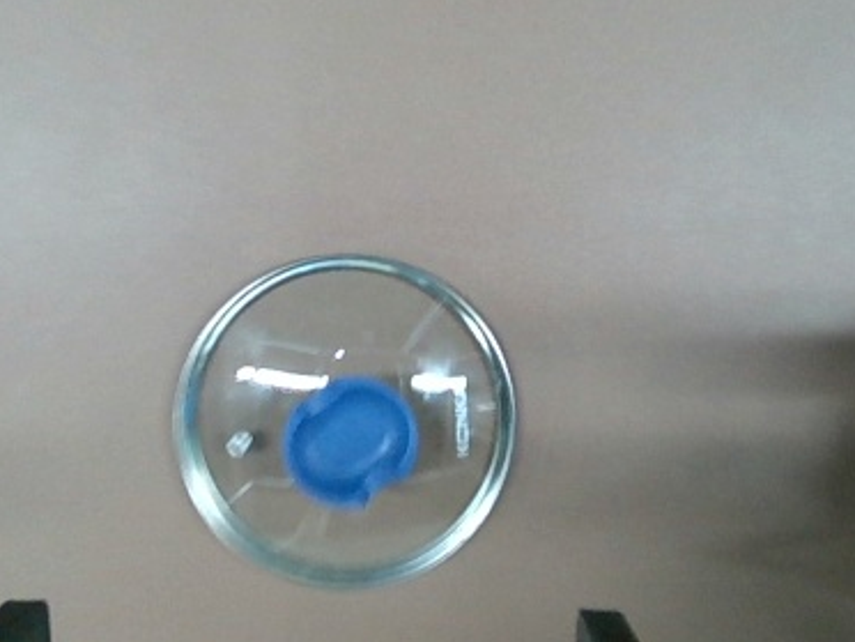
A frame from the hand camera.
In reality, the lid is 6.8 in wide.
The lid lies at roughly 15.8 in from the camera.
